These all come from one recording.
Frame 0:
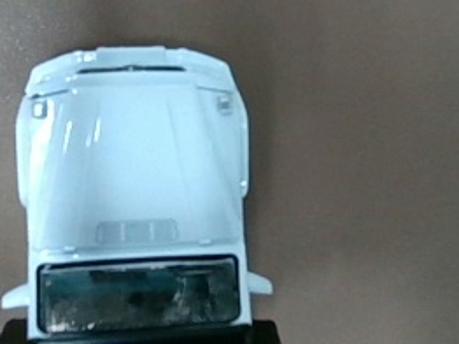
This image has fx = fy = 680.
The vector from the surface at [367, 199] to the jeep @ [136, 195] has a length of 72mm.
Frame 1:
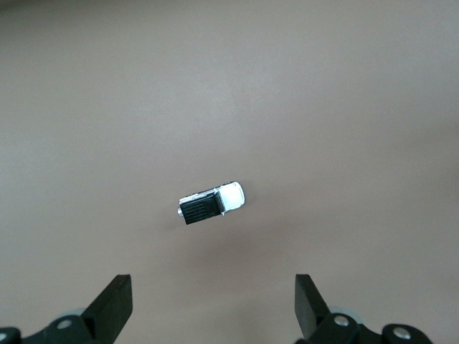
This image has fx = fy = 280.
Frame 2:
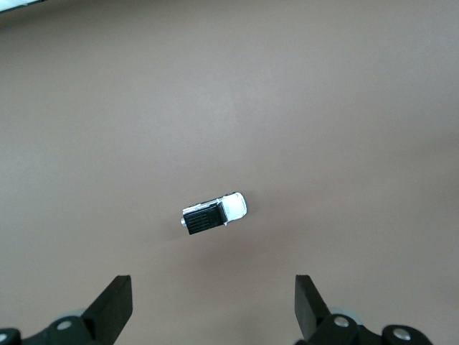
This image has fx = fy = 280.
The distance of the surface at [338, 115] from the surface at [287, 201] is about 202mm.
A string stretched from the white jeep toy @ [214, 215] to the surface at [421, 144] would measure 447mm.
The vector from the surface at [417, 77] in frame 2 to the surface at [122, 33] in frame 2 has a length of 595mm.
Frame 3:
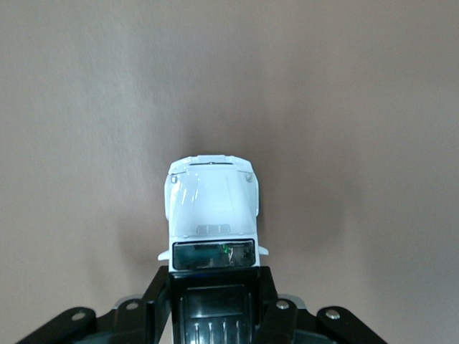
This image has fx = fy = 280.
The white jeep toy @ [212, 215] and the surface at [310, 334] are 65mm apart.
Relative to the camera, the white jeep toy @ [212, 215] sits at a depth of 136mm.
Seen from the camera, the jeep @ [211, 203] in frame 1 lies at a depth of 521mm.
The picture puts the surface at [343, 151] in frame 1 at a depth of 559mm.
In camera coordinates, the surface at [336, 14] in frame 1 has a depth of 526mm.
